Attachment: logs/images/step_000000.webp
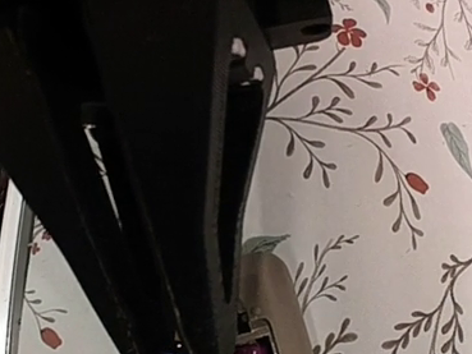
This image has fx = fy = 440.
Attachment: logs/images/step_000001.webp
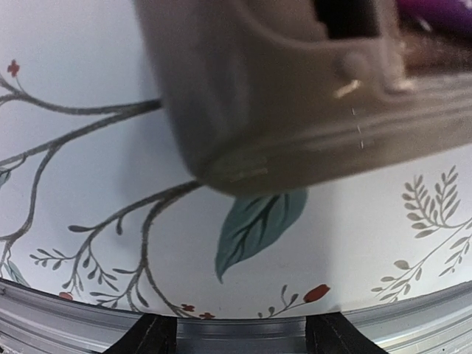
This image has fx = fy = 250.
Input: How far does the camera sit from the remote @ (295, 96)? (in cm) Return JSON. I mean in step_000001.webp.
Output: {"estimate_cm": 4.2}
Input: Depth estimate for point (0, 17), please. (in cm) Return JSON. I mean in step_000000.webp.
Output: {"estimate_cm": 6.2}
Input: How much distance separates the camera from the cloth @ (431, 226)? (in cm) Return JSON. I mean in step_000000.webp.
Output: {"estimate_cm": 16.7}
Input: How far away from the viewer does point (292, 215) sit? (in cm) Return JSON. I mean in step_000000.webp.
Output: {"estimate_cm": 16.3}
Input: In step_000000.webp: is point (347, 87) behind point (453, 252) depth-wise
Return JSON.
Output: {"estimate": true}
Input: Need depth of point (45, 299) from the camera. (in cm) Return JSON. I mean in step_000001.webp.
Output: {"estimate_cm": 9.5}
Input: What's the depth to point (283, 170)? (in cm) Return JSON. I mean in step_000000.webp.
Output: {"estimate_cm": 17.0}
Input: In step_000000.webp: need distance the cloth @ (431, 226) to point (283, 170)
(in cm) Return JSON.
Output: {"estimate_cm": 6.6}
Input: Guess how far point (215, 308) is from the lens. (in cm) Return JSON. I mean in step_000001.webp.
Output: {"estimate_cm": 6.8}
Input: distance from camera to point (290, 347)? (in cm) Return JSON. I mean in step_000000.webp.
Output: {"estimate_cm": 12.4}
